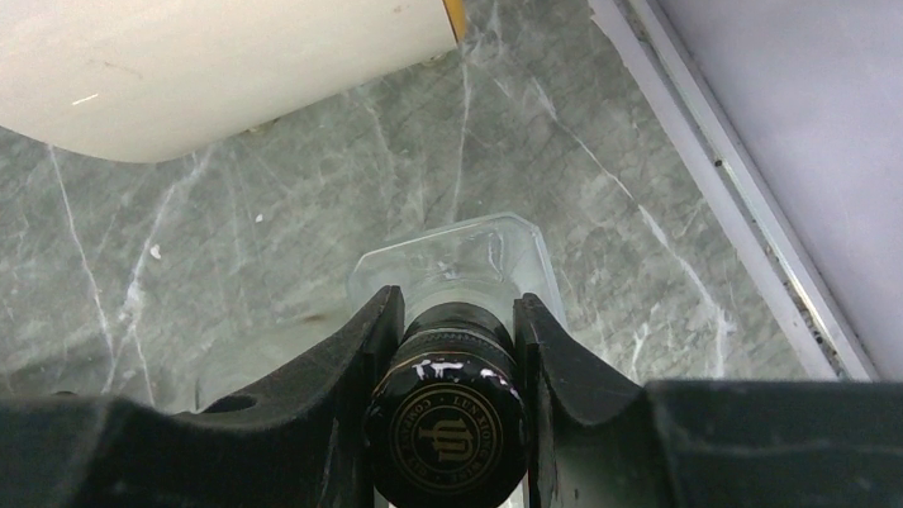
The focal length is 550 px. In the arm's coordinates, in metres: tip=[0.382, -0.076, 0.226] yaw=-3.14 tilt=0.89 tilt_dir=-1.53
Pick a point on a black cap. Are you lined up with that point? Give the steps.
Black cap: pixel (446, 413)
Where the gripper would land, going straight down: (463, 305)
Error right in the image: about 0.002 m
Error up in the image: about -0.013 m
Image right, in the arm's axes = (cos(yaw), sin(yaw)) = (cos(-3.14), sin(-3.14)) = (-1.000, -0.002)
Image up, in the arm's axes = (-sin(yaw), cos(yaw)) = (0.002, -1.000)
Move = error right * image right + error up * image up = 0.002 * (-1.000, -0.002) + (-0.013) * (0.002, -1.000) = (-0.002, 0.013) m
Goal = tip + move = (0.382, -0.076) + (-0.002, 0.013) = (0.380, -0.063) m
Distance to move = sqrt((-0.002)^2 + 0.013^2) = 0.013 m
Lined up (within 0.02 m)? 0.013 < 0.02, so yes
